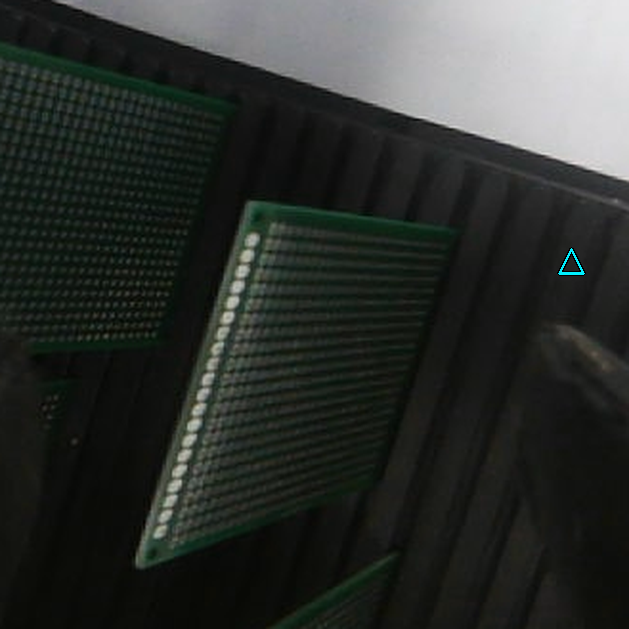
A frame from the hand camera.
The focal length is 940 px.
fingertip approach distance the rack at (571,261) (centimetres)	8.3
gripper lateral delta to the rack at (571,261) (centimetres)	right: 6.6
